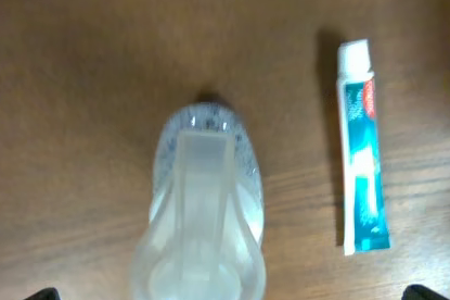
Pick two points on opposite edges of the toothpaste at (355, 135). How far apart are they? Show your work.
Actual size ≈ 14.4 cm
Endpoints: (347, 43), (367, 250)
Size in the image = sqrt((367 - 347)^2 + (250 - 43)^2) = 208 px
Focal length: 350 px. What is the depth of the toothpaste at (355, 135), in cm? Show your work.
Distance from the camera = focal length * actual size / size in the image = 350 * 14.4 / 208 = 24.2 cm
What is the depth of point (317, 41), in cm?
23.1
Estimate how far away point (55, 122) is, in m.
0.243
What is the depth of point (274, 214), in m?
0.259
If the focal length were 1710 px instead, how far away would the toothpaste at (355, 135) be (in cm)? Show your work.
Distance from the camera = focal length * actual size / size in the image = 1710 * 14.4 / 208 = 118.4 cm
